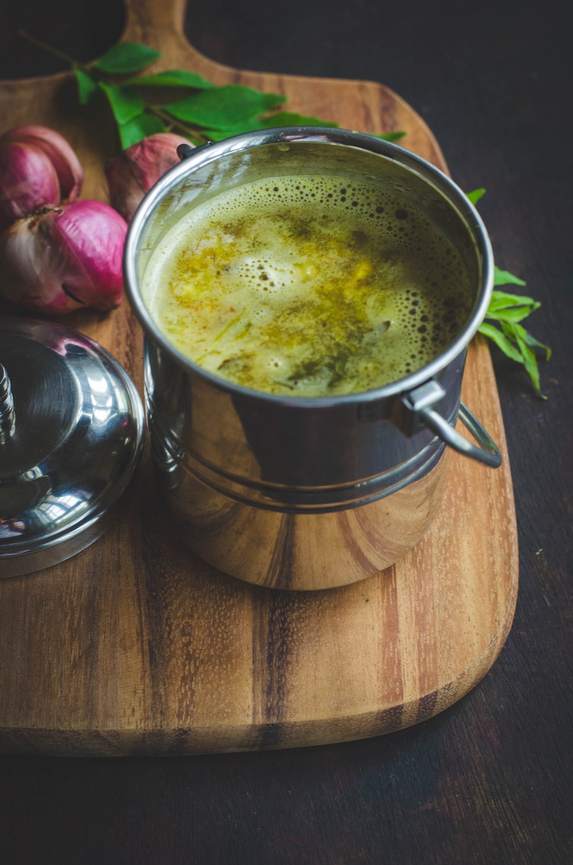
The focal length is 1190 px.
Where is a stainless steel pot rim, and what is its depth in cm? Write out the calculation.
Location: (329, 139)
Opposite edges: (126, 238), (493, 266)
Apparent span = √((493 − 126)² + (266 − 238)²) = 368 px
Actual span ≈ 10.8 cm
Depth = focal length × actual span / apparent span = 1190 × 10.8 / 368 = 34.9 cm
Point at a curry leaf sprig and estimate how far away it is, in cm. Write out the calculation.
Location: (176, 99)
Opposite edges: (20, 34), (399, 138)
Apparent span = √((399 − 20)² + (138 − 34)²) = 393 px
Actual span ≈ 16.8 cm
Depth = focal length × actual span / apparent span = 1190 × 16.8 / 393 = 50.9 cm
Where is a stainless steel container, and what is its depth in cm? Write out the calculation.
Location: (305, 445)
Opposite edges: (305, 127), (305, 587)
Apparent span = 587 − 127 = 460 px
Actual span ≈ 13.6 cm
Depth = focal length × actual span / apparent span = 1190 × 13.6 / 460 = 35.2 cm
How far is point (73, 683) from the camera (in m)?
0.38
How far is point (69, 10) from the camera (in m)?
0.70
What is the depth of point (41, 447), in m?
0.39
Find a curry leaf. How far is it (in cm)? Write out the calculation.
Location: (267, 124)
Opposite edges: (204, 133), (334, 123)
Apparent span = √((334 − 204)² + (133 − 123)²) = 130 px
Actual span ≈ 5.4 cm
Depth = focal length × actual span / apparent span = 1190 × 5.4 / 130 = 49.4 cm
